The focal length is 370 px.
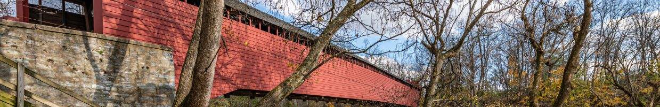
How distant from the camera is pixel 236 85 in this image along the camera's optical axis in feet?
26.7

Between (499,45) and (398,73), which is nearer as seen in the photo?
(499,45)

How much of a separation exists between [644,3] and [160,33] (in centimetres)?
1301

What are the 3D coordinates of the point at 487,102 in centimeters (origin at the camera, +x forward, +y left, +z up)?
(1538, -655, -203)

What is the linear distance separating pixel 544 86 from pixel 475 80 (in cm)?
274

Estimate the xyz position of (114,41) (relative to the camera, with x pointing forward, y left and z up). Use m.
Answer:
(5.77, 3.37, 0.19)

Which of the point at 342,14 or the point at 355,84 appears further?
the point at 355,84

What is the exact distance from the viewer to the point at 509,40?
7672 millimetres

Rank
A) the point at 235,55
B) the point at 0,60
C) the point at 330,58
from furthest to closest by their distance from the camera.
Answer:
1. the point at 235,55
2. the point at 330,58
3. the point at 0,60

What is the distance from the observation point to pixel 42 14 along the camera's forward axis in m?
8.57

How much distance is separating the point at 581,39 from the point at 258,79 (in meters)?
6.80

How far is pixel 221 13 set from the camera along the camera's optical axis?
14.2ft

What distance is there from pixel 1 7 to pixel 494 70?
20.5m

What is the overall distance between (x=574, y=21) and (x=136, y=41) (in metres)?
6.88

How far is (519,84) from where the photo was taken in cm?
1000

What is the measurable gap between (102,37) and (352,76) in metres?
9.09

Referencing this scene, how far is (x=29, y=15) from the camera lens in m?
8.28

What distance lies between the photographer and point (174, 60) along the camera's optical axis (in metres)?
6.79

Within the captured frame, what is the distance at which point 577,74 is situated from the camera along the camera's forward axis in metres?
15.9

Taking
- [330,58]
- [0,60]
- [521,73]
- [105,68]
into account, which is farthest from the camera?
[521,73]

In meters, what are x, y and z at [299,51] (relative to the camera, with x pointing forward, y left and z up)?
(10.88, 0.91, 0.07)

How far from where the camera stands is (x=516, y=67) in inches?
485

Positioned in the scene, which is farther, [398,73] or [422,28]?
[398,73]
